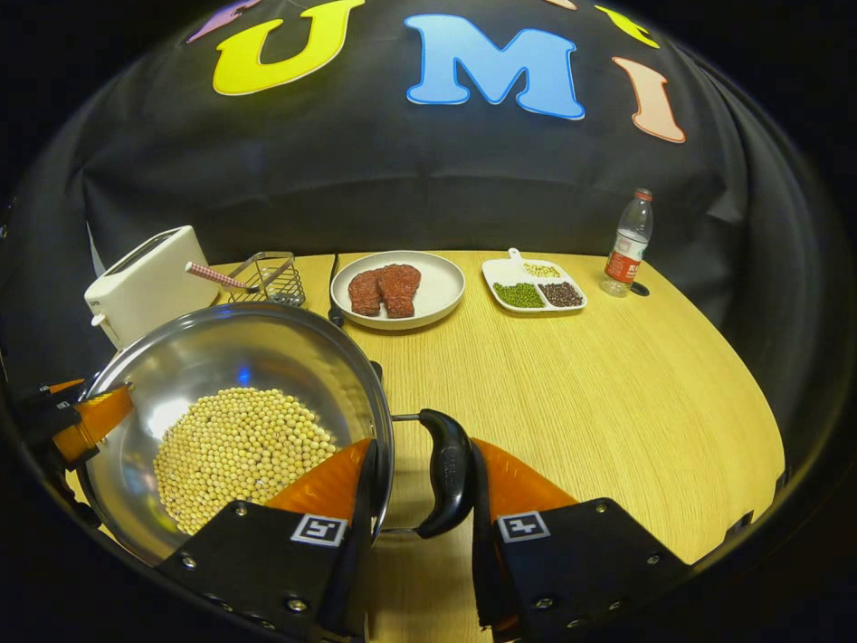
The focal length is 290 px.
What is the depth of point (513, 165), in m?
0.471
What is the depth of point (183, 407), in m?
0.199
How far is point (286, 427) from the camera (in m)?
0.199
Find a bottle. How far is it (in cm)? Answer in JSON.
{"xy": [636, 223], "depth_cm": 36.3}
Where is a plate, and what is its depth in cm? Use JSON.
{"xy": [443, 279], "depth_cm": 48.2}
